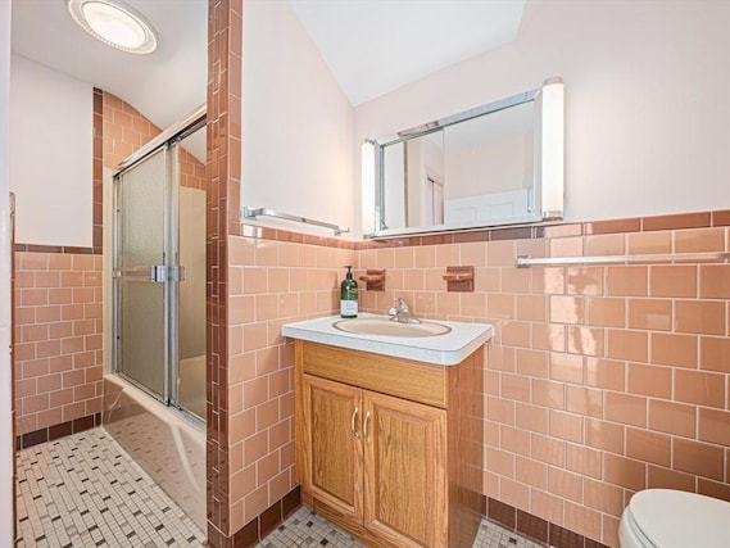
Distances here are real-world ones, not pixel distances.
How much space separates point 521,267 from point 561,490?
0.84 metres

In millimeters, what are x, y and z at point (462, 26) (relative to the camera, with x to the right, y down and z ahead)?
(395, -1010, 1317)

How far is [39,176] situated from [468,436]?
8.72ft

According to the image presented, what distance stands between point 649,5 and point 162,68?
218cm

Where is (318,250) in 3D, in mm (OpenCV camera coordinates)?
(-226, -111, 1536)

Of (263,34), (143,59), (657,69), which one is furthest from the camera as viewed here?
(143,59)

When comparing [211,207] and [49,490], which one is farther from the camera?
[49,490]

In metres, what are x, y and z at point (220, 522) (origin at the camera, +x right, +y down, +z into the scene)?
(-0.53, 0.91, 1.16)

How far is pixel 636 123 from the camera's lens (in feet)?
3.60

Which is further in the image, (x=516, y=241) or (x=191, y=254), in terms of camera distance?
(x=191, y=254)

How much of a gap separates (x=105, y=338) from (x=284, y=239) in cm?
170

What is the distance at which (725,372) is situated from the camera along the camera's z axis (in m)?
0.98

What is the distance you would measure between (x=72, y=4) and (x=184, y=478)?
2068mm

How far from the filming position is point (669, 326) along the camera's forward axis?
1.04m

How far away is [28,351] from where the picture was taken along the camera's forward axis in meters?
1.82

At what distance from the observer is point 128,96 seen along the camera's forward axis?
2093mm

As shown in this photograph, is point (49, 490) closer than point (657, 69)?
No

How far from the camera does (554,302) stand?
1206mm

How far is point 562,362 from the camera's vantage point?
3.92 feet

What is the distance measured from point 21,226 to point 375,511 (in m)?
2.39

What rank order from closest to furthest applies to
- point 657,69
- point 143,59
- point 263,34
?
1. point 657,69
2. point 263,34
3. point 143,59

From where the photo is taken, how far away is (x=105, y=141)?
2.10 meters

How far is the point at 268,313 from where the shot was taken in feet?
4.20
